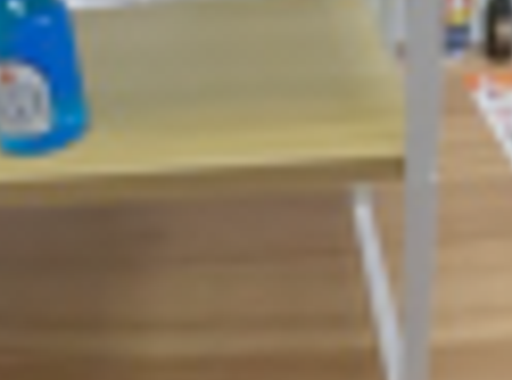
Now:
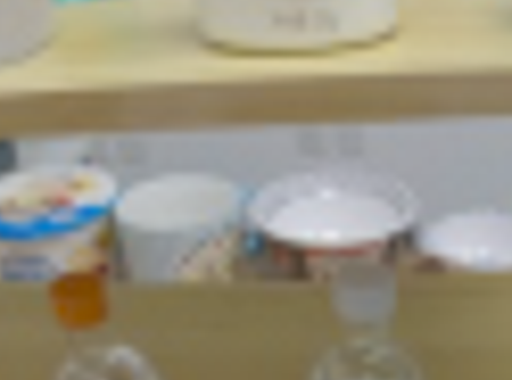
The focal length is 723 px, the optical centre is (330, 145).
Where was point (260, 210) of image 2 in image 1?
hidden
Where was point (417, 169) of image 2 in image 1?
hidden
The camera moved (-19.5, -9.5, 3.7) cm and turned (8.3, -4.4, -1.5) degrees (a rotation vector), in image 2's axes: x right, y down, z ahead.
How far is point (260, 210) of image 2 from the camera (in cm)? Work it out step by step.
In image 1: hidden, so can't triangulate
Estimated depth ≈ 65.7 cm
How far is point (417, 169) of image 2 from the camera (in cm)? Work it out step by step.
In image 1: hidden, so can't triangulate
Estimated depth ≈ 216.3 cm
